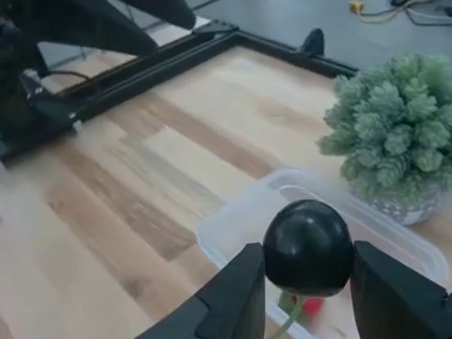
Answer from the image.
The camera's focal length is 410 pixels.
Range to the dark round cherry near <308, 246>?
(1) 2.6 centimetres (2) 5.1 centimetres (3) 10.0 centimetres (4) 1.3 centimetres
(3) 10.0 centimetres
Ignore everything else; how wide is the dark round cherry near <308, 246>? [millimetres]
23 millimetres
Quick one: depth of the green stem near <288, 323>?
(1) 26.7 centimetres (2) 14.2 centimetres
(1) 26.7 centimetres
